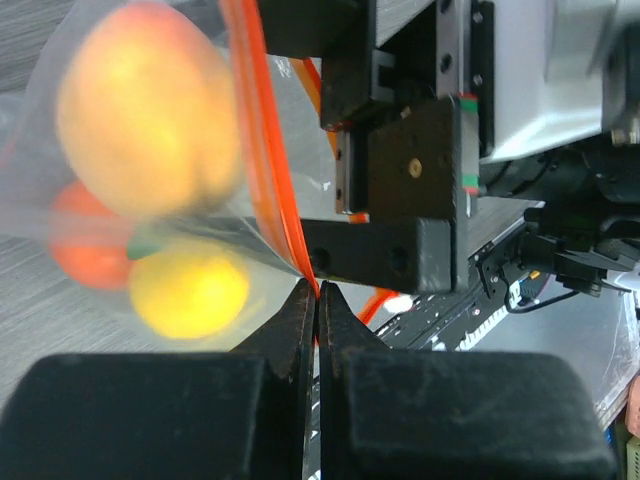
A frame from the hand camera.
Comparing the point at <392, 290> with the point at <317, 22>, the nearer to the camera is the point at <392, 290>.
Comparing the point at <50, 192> with the point at <298, 91>, the nearer to the camera is the point at <50, 192>.
Comparing the point at <434, 226> with the point at <400, 331>, the nearer to the camera is the point at <434, 226>.
Relative to the camera, the point at <28, 169> sits at a depth of 30 cm.
